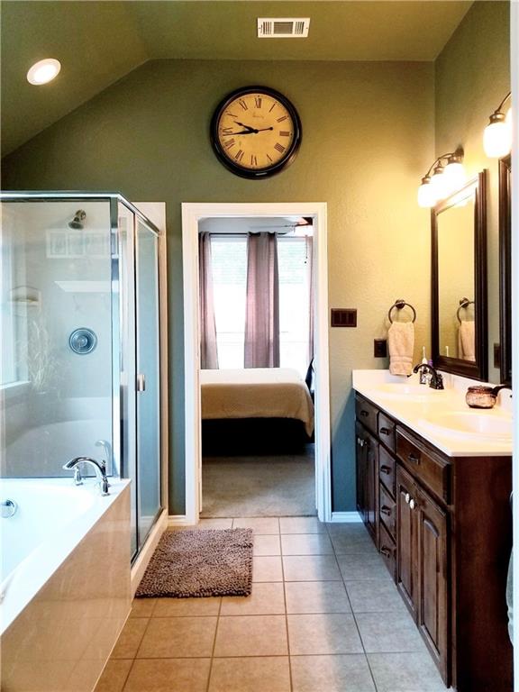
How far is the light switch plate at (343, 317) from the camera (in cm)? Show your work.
Edge pixels: (330, 318), (357, 318)
Physical size: about 17.8 cm
Size in pixels = 357 - 330 = 27 px
Focal length: about 520 px
Depth = focal length * physical size / size in pixels = 520 * 17.8 / 27 = 342.8 cm
